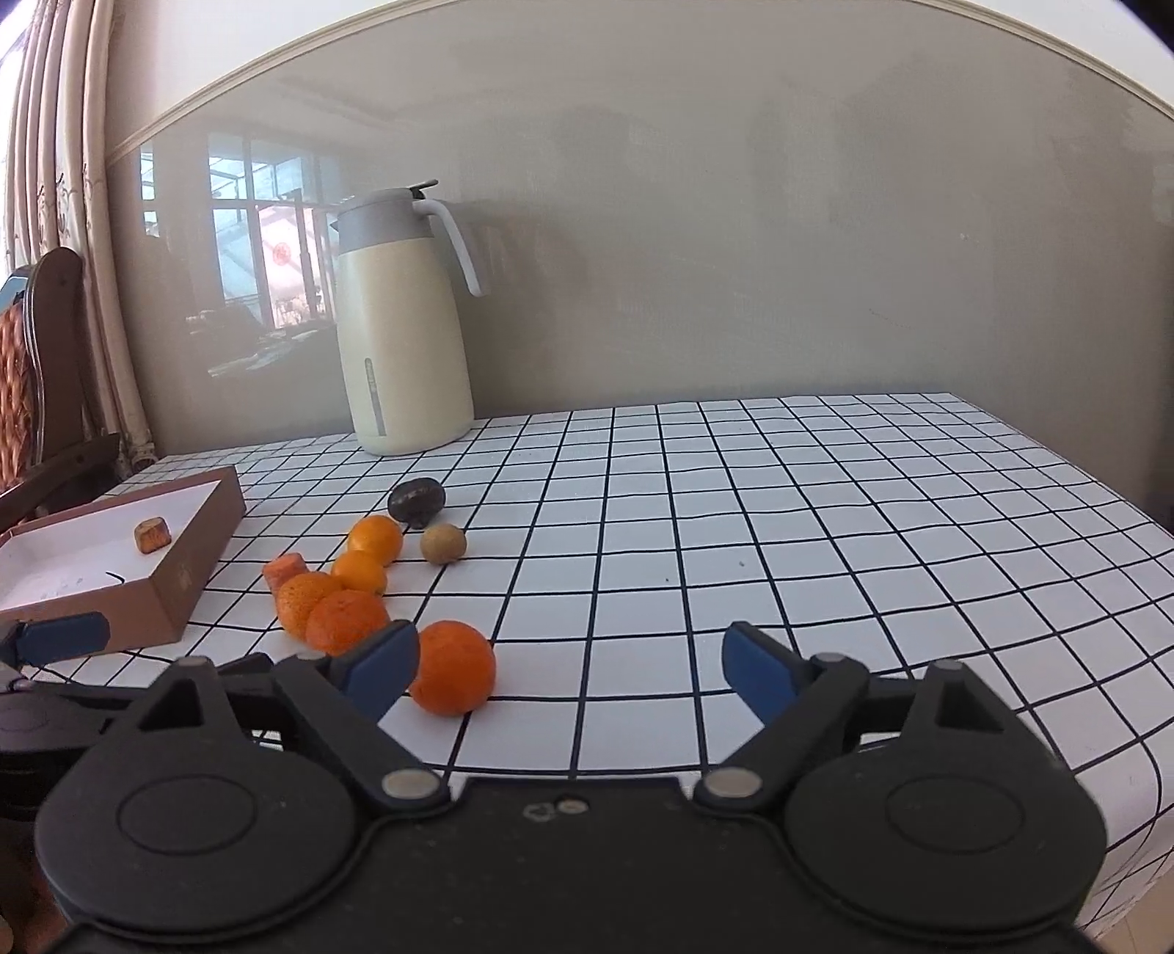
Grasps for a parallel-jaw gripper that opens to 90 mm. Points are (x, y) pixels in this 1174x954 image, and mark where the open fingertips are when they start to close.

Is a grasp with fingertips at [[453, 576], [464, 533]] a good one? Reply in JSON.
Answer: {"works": true}

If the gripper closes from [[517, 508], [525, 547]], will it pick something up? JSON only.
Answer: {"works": false, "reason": "misses"}

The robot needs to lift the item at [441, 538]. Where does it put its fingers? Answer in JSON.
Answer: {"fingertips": [[417, 574], [475, 537]]}

